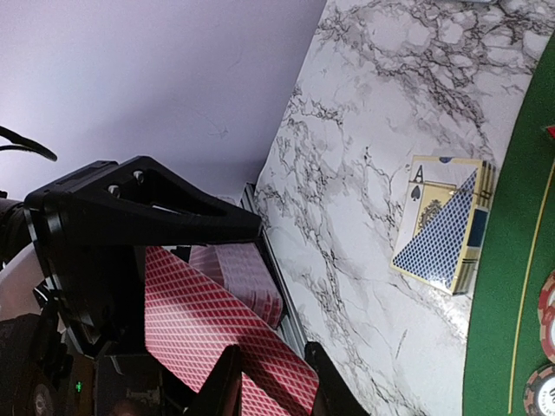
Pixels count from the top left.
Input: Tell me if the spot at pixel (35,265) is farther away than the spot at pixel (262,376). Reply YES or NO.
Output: YES
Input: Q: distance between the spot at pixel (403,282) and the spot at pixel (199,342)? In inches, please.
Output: Approx. 7.4 inches
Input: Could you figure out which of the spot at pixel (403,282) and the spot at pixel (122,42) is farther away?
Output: The spot at pixel (122,42)
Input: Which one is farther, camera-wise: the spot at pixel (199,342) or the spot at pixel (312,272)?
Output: The spot at pixel (312,272)
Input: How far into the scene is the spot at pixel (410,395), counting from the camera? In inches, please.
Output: Approx. 7.5 inches
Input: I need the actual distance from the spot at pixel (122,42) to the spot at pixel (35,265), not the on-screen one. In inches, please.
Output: Approx. 17.7 inches
